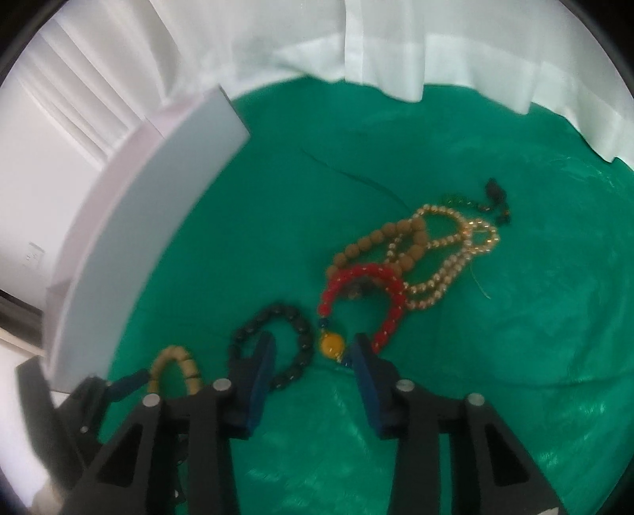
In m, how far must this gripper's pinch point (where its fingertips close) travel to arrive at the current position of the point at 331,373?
0.05

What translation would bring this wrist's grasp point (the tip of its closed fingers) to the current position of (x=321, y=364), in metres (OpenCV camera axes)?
(0.006, 0.031, 0.042)

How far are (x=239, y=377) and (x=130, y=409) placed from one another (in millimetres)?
278

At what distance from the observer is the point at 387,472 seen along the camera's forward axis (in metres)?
0.12

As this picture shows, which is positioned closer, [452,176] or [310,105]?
[452,176]

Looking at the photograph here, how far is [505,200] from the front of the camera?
162 mm

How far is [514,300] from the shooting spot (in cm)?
13.7

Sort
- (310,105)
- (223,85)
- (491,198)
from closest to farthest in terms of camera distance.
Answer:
(491,198) → (310,105) → (223,85)

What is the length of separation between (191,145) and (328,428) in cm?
34.0

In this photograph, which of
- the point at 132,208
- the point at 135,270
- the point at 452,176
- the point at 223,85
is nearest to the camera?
the point at 452,176

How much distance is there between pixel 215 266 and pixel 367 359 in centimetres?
19.9

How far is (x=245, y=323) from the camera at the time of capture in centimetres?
20.4

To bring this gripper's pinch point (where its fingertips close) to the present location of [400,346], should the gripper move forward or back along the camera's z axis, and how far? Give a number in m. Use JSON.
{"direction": "forward", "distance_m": 0.028}

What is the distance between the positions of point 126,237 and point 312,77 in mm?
408

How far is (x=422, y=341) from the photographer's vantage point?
15.4cm

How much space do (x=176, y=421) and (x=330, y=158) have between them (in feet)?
0.87

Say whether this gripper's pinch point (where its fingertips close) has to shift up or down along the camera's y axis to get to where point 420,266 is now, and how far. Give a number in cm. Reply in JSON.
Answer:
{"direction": "up", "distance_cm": 4.1}

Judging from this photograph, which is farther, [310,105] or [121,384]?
[310,105]

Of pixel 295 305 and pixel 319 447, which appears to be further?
pixel 295 305

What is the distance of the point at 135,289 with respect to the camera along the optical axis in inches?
10.55

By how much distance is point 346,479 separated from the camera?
12.9cm

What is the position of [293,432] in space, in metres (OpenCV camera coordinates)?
(-0.014, 0.121, 0.156)

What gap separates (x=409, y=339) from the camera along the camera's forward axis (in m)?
0.16

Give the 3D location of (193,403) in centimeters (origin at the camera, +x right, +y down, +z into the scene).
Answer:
(-3.9, 4.3, 6.5)

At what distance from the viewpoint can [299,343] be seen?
0.586 feet

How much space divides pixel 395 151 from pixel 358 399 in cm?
23.5

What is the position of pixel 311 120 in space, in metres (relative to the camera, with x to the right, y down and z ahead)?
(-0.001, -0.212, 0.292)
